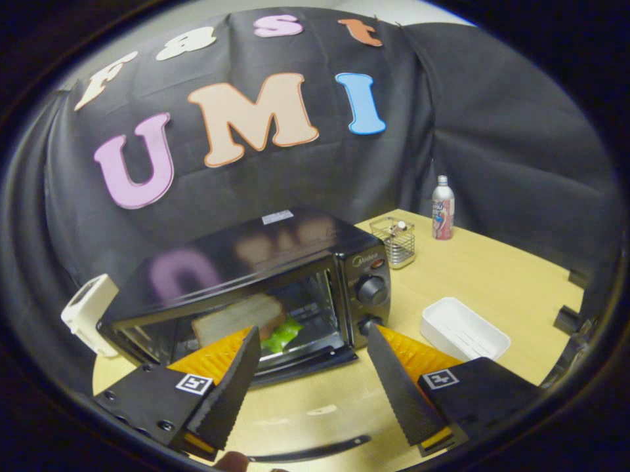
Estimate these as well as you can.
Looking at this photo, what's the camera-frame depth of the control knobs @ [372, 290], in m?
The depth is 0.193 m.
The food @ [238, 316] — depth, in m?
The camera is 0.232 m from the food @ [238, 316].
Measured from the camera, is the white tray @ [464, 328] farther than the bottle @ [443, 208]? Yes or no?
no
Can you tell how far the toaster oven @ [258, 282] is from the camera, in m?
Looks like 0.164 m.
